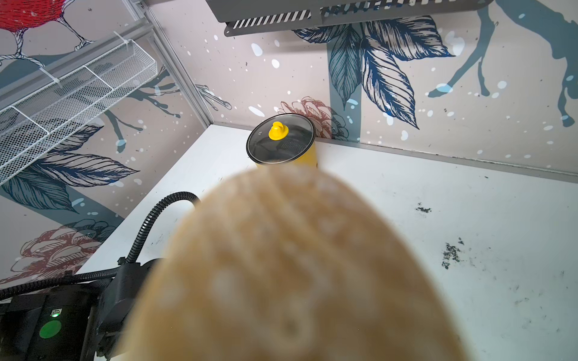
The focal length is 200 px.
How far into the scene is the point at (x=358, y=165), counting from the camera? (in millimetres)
Somewhere near 546 mm.

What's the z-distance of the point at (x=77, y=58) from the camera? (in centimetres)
49.4 cm or so.

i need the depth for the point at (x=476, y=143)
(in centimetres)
47.4 cm from the camera.

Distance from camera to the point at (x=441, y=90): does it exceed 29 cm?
Yes

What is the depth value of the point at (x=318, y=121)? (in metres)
The camera is 0.639 m from the point at (x=318, y=121).

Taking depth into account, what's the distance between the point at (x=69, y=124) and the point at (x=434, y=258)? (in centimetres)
My estimate is 86.0 cm.

